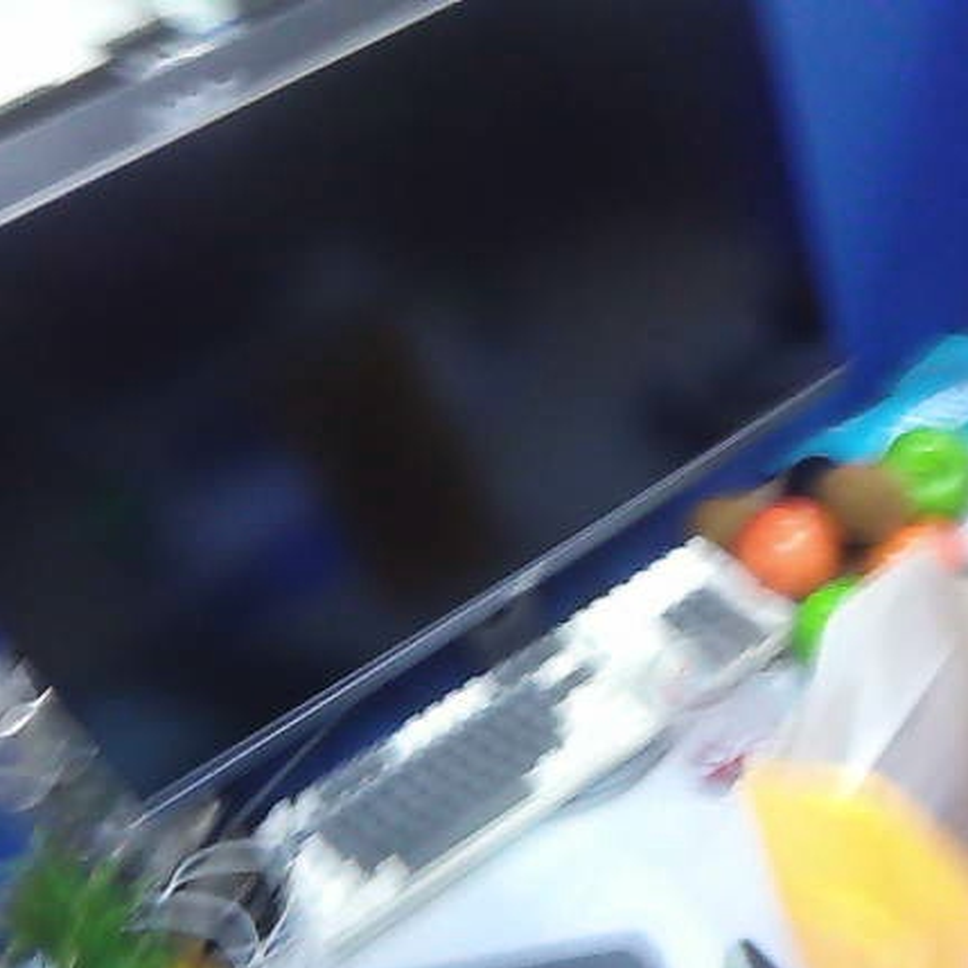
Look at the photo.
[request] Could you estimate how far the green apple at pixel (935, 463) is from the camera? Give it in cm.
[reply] 78.5
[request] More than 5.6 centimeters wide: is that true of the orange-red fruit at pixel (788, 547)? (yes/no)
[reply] yes
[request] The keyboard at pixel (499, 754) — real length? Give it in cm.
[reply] 43.5
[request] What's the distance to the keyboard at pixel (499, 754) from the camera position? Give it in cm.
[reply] 78.9
